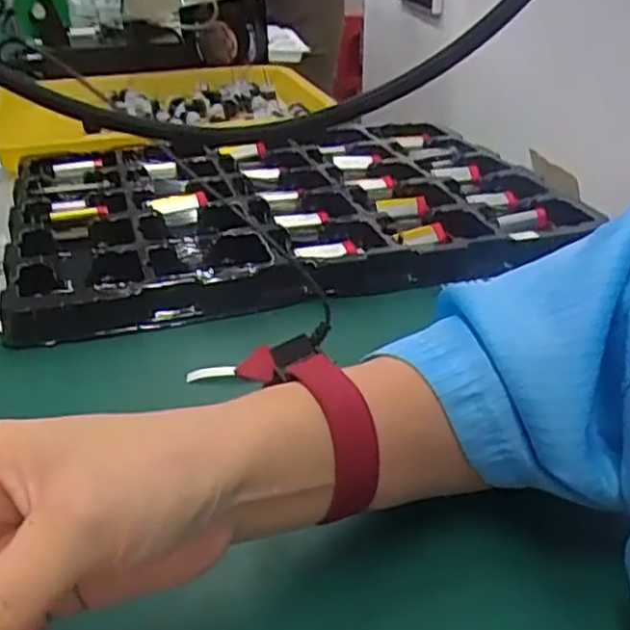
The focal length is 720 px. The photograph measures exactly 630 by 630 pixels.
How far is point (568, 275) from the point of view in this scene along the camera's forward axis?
29.5cm

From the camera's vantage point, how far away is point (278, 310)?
0.478m

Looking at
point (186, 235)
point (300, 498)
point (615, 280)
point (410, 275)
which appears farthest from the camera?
point (186, 235)

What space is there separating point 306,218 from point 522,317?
1.031 ft

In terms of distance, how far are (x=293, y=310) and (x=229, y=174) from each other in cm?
21.0

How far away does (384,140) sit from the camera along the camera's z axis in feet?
2.428

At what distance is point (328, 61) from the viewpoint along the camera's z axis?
6.339ft

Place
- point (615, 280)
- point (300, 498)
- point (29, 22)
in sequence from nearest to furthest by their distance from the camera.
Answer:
point (300, 498) < point (615, 280) < point (29, 22)

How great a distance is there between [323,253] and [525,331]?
25.6 cm

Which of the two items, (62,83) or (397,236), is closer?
(397,236)

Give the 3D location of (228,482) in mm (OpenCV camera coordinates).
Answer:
(-27, 52, 223)

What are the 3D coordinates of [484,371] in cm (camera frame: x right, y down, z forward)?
(6.6, 2.2, 28.4)

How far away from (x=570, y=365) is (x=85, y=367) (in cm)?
29.3

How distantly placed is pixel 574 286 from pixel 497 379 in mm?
48

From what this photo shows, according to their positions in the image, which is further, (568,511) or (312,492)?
(568,511)

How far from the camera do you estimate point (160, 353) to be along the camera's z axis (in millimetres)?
455

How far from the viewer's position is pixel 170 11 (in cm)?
96.8

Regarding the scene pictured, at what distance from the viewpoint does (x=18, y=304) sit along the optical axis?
0.430 metres

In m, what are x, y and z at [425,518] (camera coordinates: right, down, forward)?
(0.047, 0.086, 0.306)

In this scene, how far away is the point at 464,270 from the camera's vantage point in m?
0.511

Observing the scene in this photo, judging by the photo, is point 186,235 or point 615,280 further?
point 186,235

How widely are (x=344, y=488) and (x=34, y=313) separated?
0.249 metres

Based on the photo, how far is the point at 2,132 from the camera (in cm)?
84.6
